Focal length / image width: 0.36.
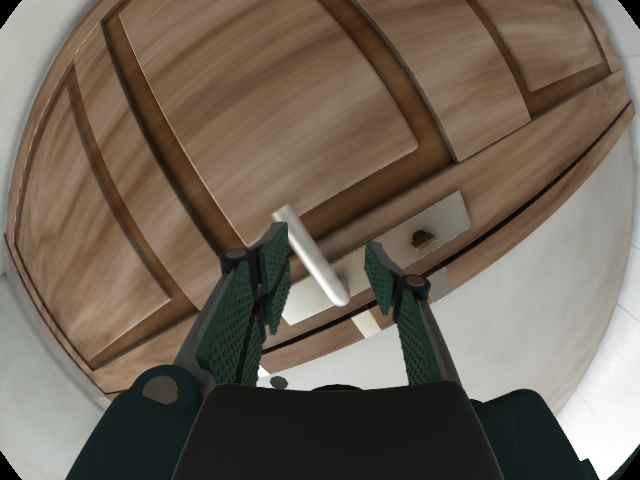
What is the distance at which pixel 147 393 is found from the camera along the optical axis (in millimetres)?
35

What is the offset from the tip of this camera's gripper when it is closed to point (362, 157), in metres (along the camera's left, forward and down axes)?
(-0.044, 0.081, -0.118)

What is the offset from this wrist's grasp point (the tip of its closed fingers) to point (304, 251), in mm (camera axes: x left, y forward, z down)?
(21, 51, -10)

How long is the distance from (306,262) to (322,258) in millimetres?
17

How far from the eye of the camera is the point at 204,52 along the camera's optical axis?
0.205 metres

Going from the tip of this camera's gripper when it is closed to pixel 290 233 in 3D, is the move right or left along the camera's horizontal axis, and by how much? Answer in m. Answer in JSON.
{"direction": "left", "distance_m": 0.034}

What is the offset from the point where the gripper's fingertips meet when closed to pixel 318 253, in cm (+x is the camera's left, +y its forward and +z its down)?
(0.7, 5.7, -0.7)

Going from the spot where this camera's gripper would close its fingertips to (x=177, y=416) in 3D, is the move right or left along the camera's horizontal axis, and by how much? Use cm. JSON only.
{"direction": "left", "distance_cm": 3.5}

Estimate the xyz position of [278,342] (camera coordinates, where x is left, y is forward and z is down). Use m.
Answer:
(0.067, 0.342, 0.164)

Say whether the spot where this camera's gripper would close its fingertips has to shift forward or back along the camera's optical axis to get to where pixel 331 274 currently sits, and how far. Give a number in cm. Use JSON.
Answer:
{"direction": "forward", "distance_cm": 6.4}

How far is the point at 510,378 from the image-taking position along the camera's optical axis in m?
0.479

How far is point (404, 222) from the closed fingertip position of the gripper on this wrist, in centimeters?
14.5

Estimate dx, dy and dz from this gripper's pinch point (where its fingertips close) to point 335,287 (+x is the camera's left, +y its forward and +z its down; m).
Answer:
(-0.011, 0.065, 0.029)

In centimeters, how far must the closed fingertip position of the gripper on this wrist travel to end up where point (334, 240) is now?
11.2

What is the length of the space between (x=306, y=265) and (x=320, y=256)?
0.017 m

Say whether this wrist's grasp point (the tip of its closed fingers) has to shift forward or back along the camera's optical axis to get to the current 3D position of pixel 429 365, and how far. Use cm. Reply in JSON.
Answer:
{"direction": "back", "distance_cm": 10.8}

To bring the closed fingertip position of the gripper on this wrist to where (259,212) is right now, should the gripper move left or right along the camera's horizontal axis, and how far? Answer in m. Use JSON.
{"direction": "left", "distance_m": 0.081}

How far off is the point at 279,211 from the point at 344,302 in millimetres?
122

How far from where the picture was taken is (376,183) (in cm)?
27.3

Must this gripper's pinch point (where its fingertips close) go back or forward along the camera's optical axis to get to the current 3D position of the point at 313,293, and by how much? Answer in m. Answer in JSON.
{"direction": "forward", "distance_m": 0.130}
